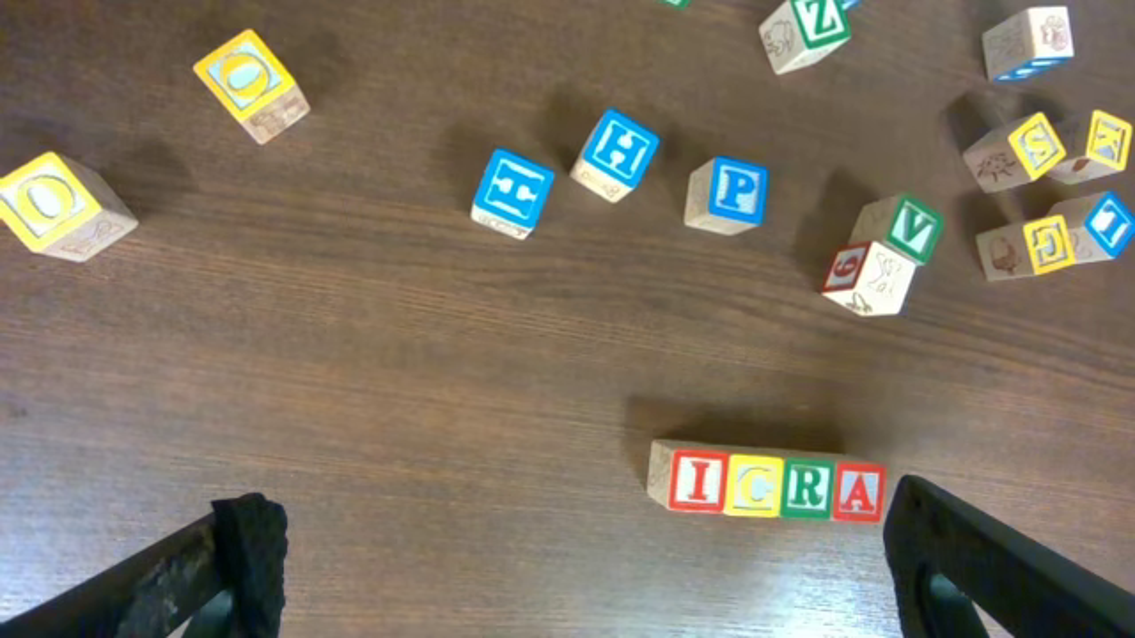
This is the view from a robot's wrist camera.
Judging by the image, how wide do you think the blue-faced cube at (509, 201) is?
roughly 30 millimeters

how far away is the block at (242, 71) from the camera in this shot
About 245 millimeters.

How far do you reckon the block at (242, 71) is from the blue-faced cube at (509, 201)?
Roughly 126 millimeters in a straight line.

